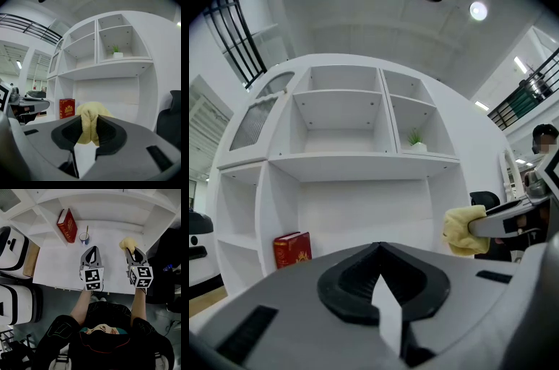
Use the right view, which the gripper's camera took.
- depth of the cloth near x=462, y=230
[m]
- About 0.135 m from the camera.
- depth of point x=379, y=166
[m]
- About 0.391 m from the camera.
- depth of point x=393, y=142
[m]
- About 0.336 m from the camera.
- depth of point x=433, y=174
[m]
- About 0.527 m from the camera.
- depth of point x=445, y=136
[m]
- About 0.422 m from the camera.
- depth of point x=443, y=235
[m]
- About 0.163 m from the camera.
